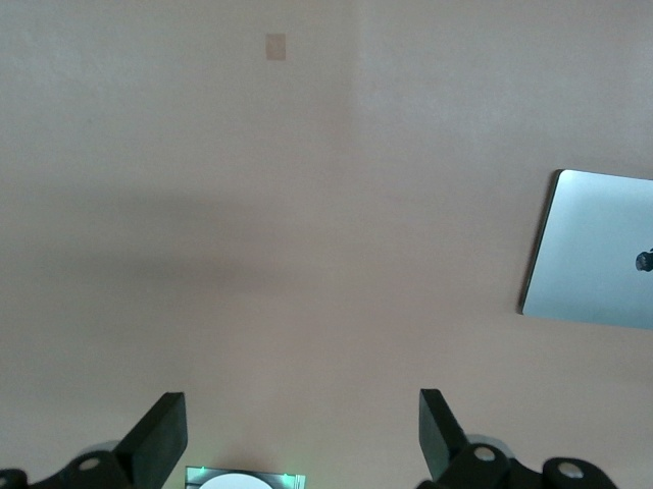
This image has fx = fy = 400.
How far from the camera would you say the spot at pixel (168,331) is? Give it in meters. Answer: 0.572 m.
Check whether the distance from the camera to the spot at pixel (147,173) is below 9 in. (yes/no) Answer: no
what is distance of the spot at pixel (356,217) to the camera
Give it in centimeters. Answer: Depth: 53.1 cm.
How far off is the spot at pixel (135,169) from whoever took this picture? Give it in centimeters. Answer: About 50.9 cm.
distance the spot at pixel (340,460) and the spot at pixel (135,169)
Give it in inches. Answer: Just about 21.2 in.
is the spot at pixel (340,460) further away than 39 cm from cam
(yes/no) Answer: yes
